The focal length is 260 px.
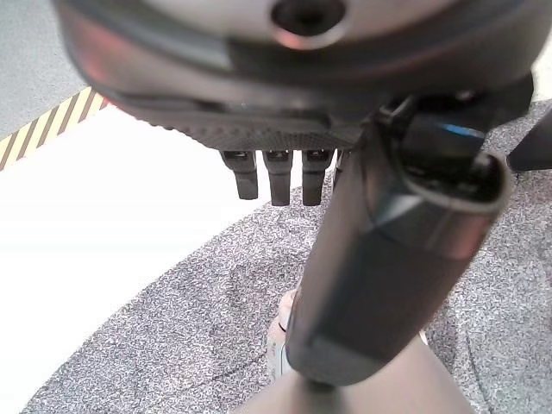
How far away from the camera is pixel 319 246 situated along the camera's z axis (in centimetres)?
6.9

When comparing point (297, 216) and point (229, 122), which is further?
point (297, 216)

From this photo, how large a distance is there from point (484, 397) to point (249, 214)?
0.52 m

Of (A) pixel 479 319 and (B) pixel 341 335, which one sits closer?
(B) pixel 341 335

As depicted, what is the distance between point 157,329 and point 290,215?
33.5 cm

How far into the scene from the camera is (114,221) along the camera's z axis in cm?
53.7

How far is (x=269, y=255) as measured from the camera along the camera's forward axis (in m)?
0.50

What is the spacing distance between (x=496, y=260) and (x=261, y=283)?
42.6 centimetres

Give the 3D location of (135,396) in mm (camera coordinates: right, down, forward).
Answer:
(-287, 332, 486)

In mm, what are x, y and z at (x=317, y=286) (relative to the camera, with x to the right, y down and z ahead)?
(7, 18, 67)

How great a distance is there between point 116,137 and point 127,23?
25.32 inches

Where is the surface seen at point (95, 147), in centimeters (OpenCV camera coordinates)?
(-42.2, -15.1, 56.6)

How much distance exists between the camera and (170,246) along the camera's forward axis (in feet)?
1.71

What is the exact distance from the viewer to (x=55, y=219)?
54.9 cm

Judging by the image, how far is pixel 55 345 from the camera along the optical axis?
0.51 meters

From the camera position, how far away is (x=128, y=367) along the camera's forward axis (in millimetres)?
494

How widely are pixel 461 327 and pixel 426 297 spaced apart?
0.51m

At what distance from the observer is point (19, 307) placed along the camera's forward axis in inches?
20.80

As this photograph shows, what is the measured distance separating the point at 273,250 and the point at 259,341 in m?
0.17

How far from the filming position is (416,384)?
0.09 m

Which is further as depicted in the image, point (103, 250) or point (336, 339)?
point (103, 250)
